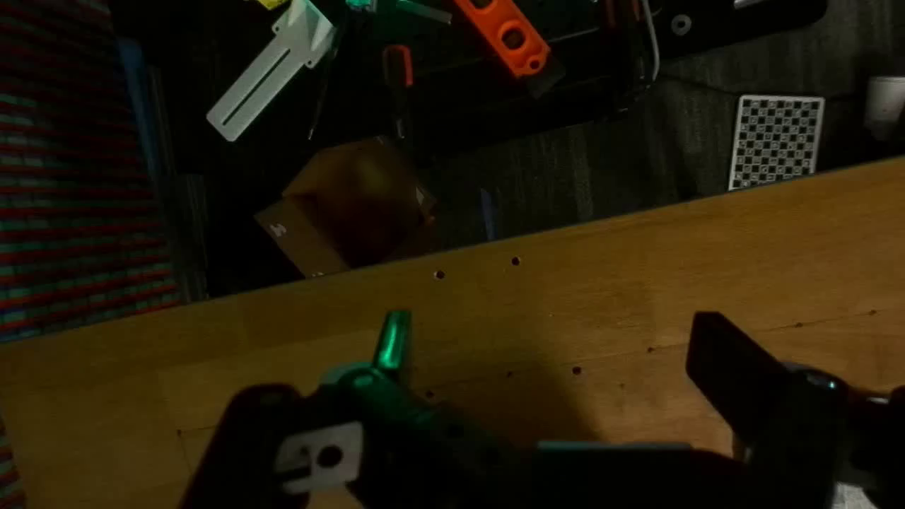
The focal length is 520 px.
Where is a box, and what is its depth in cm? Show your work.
Pixel: (350, 220)
Edge pixels: (262, 226), (425, 189)
Span in pixels = sqrt((425 - 262)**2 + (226 - 189)**2) = 167 px
True span ~ 42.8 cm
Distance = focal length * true span / span in pixels = 520 * 42.8 / 167 = 133.3 cm
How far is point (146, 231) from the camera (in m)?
1.36
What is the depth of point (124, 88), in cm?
138.4
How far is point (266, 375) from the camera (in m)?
0.59
